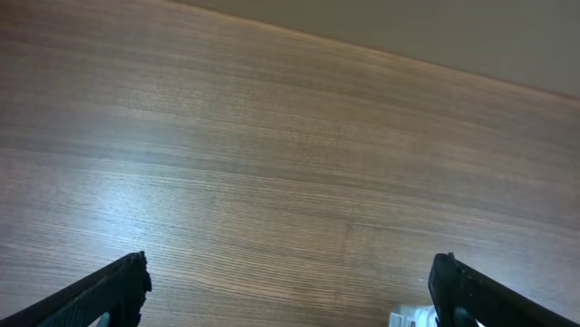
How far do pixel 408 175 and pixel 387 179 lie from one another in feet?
0.10

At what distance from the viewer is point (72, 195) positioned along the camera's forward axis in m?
0.33

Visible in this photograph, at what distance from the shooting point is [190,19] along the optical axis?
43.8 centimetres

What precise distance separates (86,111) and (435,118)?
18.90 inches

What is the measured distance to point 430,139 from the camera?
0.42 metres

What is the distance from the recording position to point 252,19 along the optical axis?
0.45 meters

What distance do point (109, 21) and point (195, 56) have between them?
0.14 meters

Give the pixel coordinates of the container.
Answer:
(410, 317)

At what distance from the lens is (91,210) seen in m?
0.33

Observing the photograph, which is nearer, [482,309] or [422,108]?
[482,309]

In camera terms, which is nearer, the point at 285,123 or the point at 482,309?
the point at 482,309

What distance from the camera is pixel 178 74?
0.40m

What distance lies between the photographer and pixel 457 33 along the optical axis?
1.358ft

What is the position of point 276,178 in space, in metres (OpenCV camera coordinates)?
(-0.017, 0.018, 0.372)

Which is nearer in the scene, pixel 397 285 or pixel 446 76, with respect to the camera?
pixel 397 285

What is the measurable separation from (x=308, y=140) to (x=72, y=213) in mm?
291

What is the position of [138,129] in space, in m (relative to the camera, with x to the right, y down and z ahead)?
(-0.191, -0.044, 0.369)

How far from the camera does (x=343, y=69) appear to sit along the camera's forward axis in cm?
44.7
